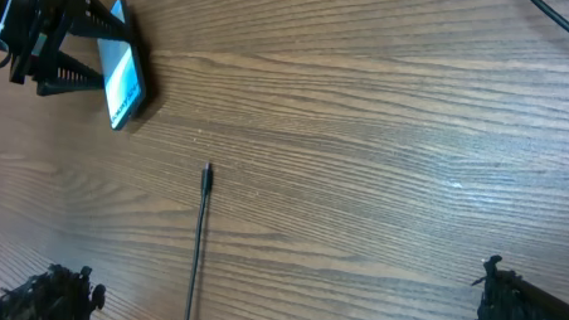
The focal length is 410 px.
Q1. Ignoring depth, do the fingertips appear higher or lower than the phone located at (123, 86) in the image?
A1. Lower

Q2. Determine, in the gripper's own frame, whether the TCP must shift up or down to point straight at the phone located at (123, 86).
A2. Down

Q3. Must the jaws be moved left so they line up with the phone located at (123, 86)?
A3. Yes

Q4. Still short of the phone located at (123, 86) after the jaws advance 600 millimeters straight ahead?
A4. No

